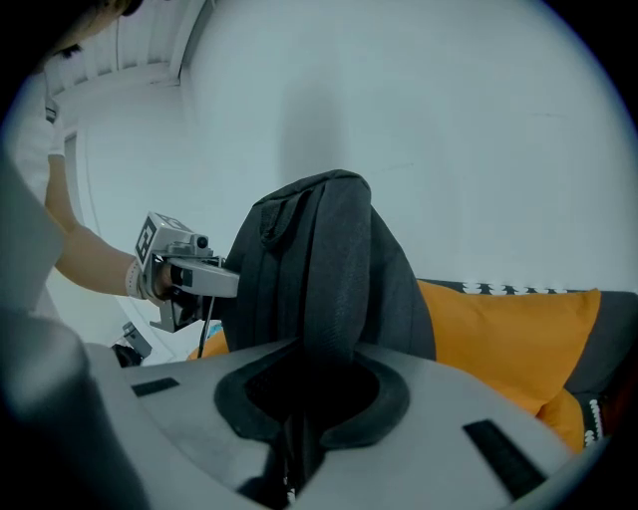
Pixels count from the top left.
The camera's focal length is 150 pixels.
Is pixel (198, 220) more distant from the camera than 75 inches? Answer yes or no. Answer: no
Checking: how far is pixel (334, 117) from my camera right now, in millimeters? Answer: Roughly 353 millimeters.
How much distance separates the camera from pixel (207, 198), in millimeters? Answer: It's about 964 millimeters away.
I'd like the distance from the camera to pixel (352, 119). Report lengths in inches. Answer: Pixel (352, 119) sits about 13.1 inches away.
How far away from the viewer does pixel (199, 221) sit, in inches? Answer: Pixel (199, 221) sits about 42.8 inches away.
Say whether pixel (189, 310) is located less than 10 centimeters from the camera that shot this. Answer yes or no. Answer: no
